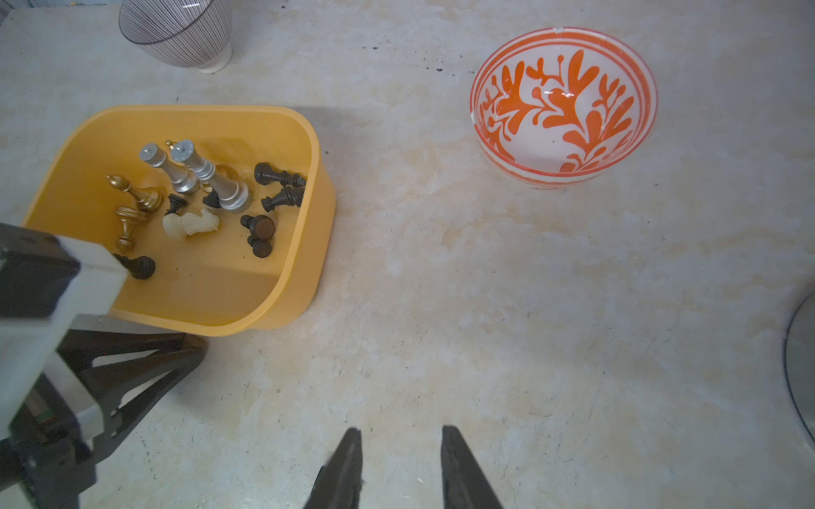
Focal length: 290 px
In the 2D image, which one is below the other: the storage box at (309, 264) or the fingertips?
the fingertips
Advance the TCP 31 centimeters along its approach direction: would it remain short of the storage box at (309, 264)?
no
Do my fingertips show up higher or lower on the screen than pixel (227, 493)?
higher
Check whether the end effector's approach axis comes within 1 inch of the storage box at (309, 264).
no
